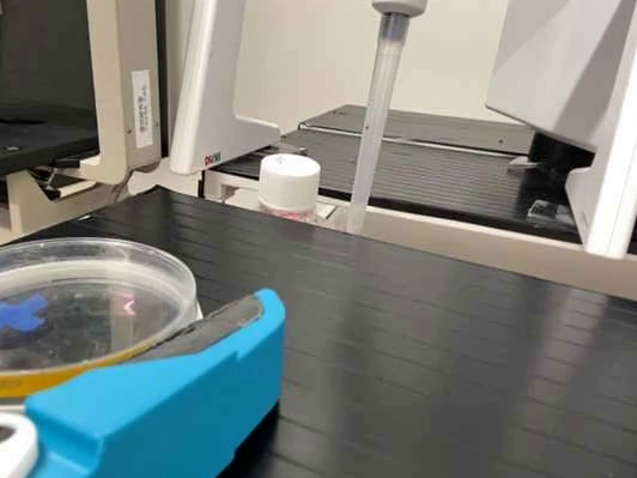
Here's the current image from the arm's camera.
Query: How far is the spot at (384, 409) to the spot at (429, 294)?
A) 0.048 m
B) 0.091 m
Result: B)
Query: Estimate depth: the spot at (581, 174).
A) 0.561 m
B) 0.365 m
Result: B)
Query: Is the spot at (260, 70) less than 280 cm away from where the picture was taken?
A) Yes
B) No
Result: A)
